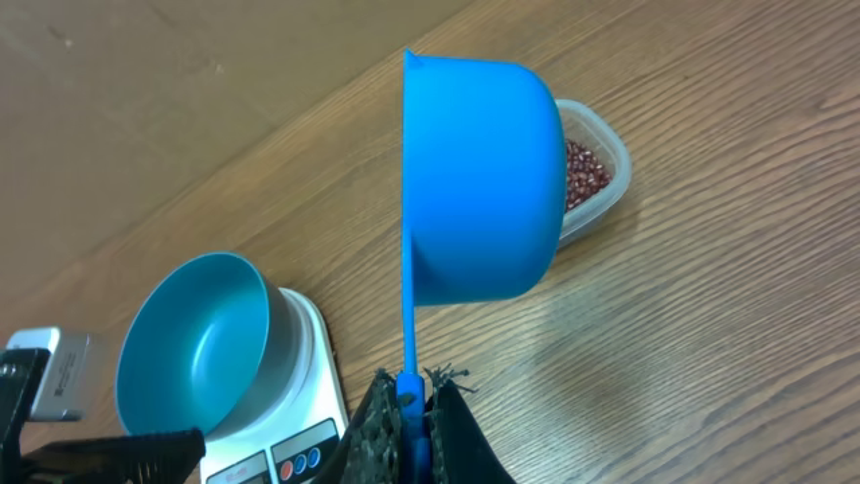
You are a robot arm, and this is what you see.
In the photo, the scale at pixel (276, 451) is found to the left of the gripper.
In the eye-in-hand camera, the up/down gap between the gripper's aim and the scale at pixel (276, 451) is twenty-six centimetres down.
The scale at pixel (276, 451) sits thirty-nine centimetres from the camera.
